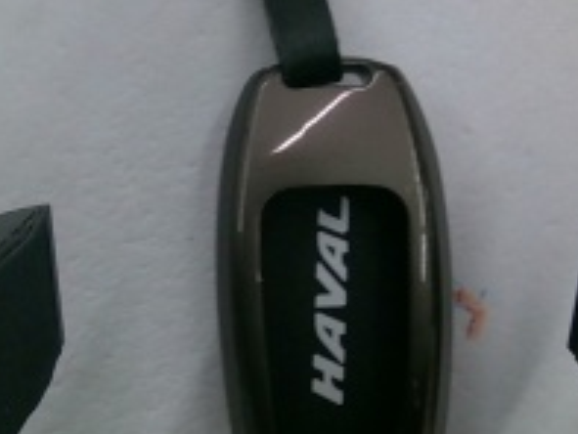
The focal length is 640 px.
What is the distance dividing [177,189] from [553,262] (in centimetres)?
7.6

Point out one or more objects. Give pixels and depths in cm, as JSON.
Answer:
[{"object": "car key fob", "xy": [335, 309], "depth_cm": 12.0}]

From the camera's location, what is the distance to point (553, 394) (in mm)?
129

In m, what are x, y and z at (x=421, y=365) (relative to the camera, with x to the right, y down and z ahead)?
(0.022, 0.025, 0.111)

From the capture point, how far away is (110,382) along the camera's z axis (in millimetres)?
126

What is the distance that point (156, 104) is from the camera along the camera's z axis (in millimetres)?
128

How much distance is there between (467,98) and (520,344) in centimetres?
5.0

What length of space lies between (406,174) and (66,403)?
8.0cm

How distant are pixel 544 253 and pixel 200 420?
0.076 meters

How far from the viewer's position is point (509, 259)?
5.10 inches

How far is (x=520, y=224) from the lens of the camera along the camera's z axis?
130 millimetres

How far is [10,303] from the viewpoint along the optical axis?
0.080 m

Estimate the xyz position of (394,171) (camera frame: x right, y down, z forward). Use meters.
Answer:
(0.018, -0.008, 0.111)

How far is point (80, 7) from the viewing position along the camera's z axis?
128 millimetres

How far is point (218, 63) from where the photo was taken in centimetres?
12.8
